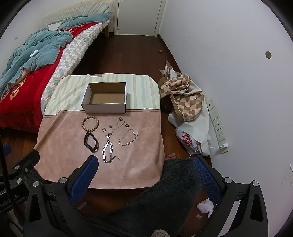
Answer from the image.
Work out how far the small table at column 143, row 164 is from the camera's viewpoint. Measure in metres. 0.389 metres.
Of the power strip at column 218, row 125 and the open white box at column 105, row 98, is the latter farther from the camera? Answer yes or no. No.
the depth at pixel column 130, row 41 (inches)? 64.5 inches.
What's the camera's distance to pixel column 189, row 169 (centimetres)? 31.7 centimetres.
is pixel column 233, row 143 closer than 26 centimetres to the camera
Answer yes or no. No.
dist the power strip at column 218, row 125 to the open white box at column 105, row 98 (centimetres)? 78.3 centimetres.
